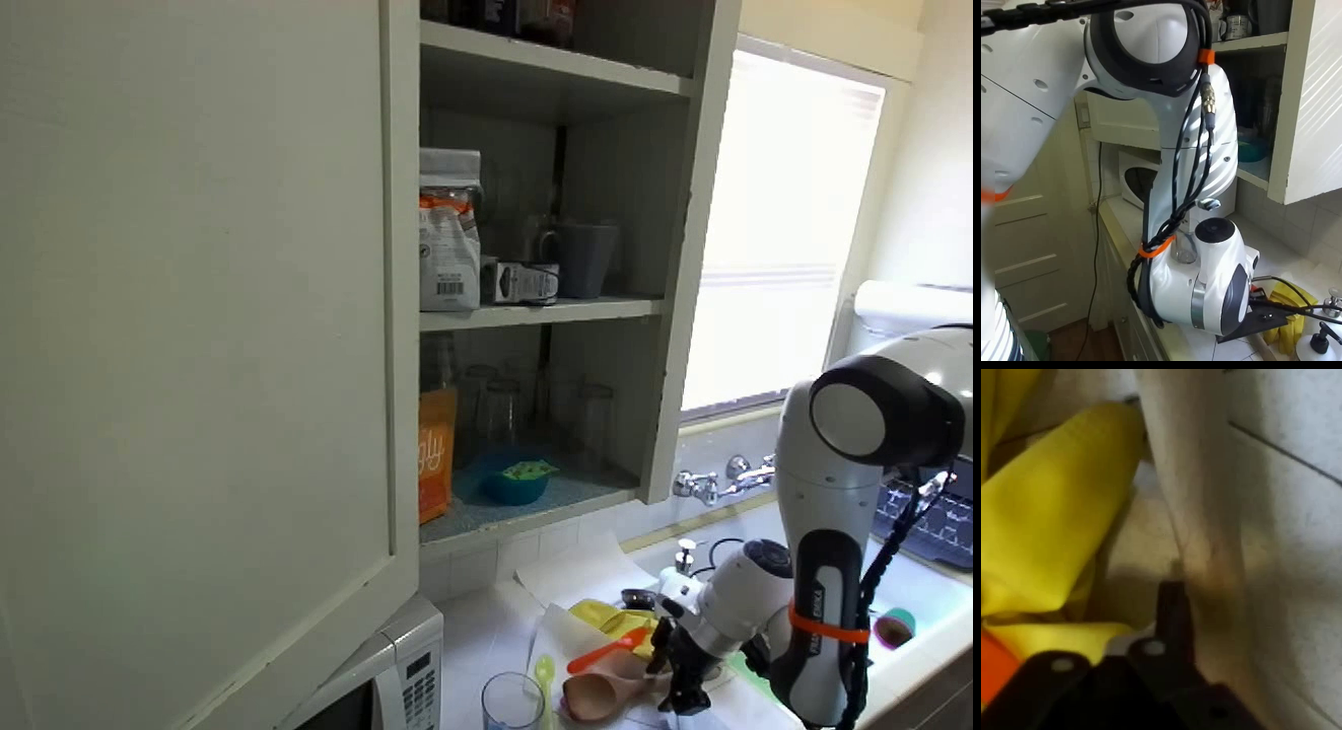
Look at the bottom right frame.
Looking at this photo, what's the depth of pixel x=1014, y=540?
approximately 14.9 centimetres
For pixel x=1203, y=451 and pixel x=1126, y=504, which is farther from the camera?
pixel x=1126, y=504
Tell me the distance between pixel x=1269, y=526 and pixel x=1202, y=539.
approximately 2.5 centimetres
